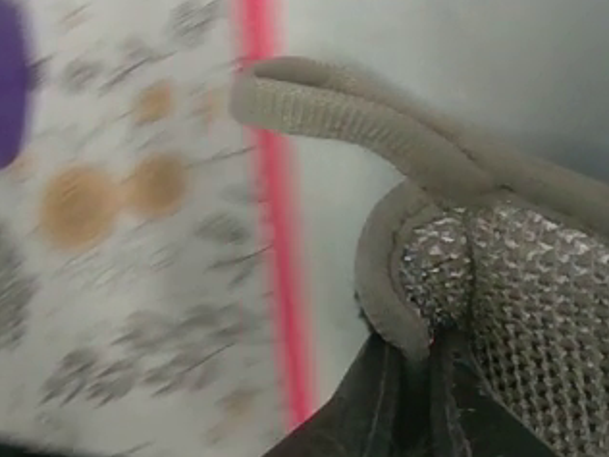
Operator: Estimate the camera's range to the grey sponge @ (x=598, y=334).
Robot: Around 12.6 cm.
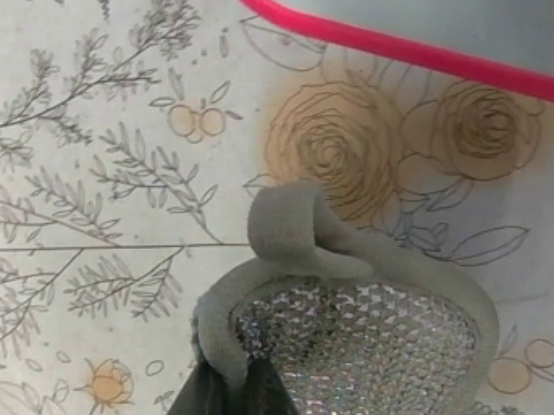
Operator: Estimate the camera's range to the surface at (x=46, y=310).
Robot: Around 24.9 cm.
